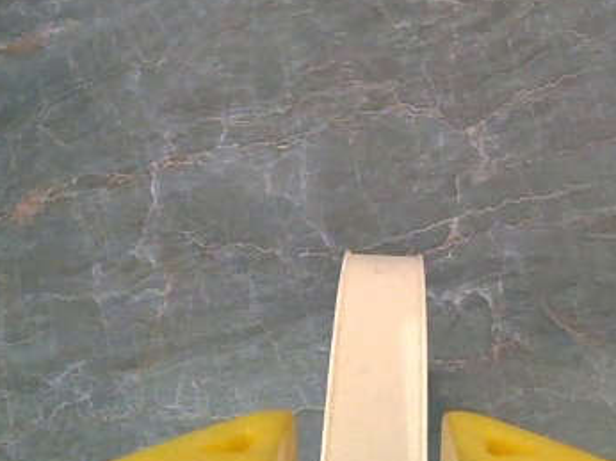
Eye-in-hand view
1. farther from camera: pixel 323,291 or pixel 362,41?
pixel 362,41
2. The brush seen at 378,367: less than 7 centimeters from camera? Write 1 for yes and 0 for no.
0
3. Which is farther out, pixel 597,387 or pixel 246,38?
pixel 246,38
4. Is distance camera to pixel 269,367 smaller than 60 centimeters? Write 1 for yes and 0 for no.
1
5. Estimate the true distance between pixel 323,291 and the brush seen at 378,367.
10.5 centimeters
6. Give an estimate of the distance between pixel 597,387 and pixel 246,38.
22.7 centimeters
